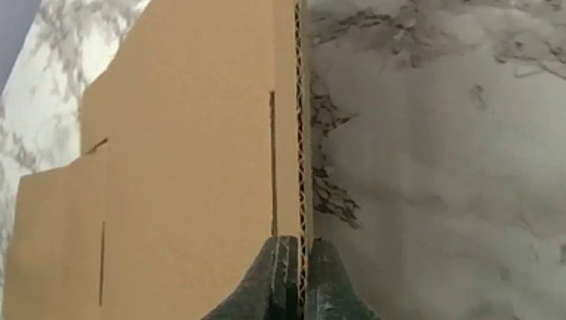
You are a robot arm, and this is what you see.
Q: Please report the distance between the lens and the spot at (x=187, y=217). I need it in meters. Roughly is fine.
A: 0.33 m
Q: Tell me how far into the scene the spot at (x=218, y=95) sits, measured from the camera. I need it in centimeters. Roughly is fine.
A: 31 cm
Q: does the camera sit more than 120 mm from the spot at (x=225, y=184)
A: Yes
